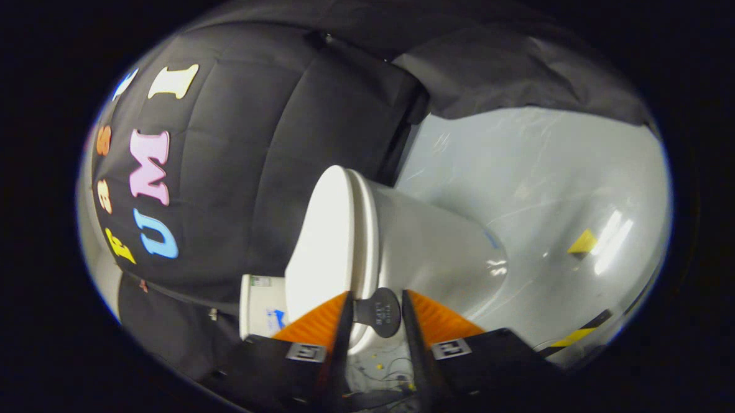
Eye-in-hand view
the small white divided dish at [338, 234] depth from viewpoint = can't see any small white divided dish
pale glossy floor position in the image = [534, 184]
